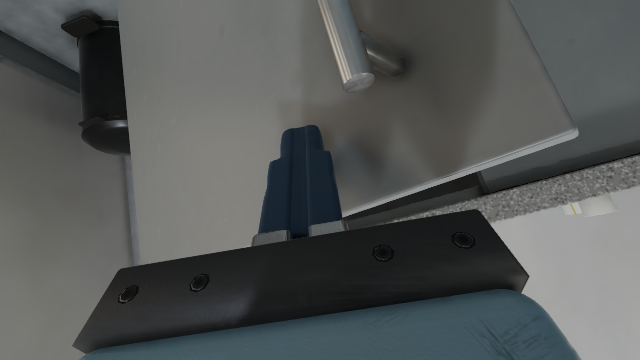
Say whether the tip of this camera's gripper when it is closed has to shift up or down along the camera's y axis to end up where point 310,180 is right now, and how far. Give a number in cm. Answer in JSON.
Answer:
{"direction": "down", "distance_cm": 1.8}

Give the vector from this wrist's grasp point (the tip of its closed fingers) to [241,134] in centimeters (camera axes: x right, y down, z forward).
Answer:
(-5.8, -2.1, 7.7)

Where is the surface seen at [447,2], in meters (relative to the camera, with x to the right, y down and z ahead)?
(0.052, -0.072, 0.110)

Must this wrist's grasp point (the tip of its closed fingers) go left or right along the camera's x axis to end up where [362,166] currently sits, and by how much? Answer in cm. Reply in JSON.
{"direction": "right", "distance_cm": 3.0}

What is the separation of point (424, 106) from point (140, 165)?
51.8 cm

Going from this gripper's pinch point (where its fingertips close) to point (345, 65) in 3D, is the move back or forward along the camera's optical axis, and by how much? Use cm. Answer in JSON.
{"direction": "back", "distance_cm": 6.1}

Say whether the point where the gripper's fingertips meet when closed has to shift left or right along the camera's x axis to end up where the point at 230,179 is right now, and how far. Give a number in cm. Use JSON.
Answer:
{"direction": "left", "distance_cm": 7.2}

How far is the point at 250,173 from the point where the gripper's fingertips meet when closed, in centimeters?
8.3

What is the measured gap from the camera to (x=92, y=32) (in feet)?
2.771

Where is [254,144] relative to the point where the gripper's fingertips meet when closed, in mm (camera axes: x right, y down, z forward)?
(-44, -11, 62)

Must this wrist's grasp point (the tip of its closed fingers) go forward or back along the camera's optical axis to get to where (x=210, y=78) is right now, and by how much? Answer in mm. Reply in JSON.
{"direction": "forward", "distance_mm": 119}

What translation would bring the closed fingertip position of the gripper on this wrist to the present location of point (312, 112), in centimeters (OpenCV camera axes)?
(0.4, -2.4, 1.5)

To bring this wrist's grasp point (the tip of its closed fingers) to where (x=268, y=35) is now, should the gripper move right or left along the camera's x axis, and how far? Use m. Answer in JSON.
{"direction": "left", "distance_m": 0.030}

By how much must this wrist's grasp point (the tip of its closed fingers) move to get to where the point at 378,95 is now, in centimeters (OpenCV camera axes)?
(3.7, -2.4, -1.9)

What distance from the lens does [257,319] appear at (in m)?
0.055

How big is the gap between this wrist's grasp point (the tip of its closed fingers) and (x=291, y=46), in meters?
0.078

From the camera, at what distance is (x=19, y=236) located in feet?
2.359

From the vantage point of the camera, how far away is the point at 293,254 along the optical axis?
6.5cm

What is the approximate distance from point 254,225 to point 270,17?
0.513 ft

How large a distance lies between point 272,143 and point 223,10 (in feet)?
0.491
